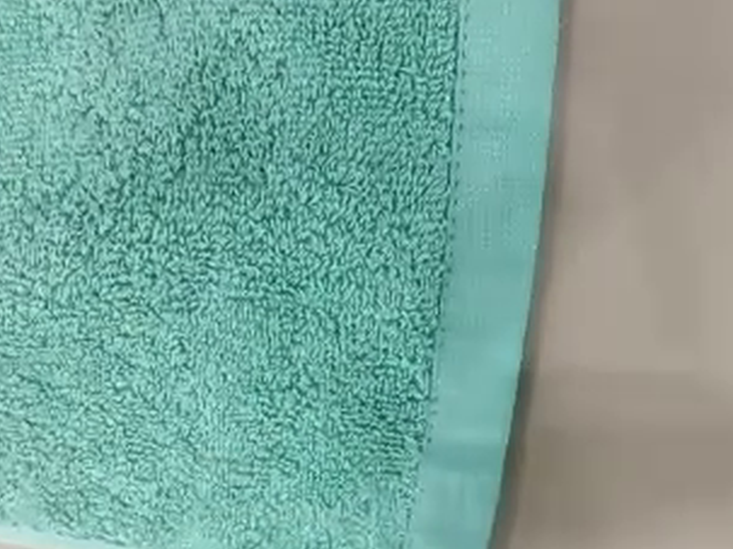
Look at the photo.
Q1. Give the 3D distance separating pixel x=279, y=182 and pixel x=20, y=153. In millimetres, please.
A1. 60 mm

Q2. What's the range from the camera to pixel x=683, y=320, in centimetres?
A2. 16.0 cm

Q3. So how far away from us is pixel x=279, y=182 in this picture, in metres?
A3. 0.168 m

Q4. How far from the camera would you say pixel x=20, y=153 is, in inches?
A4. 7.1 in

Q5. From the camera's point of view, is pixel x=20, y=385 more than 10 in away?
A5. no

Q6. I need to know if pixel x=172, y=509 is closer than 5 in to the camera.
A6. no

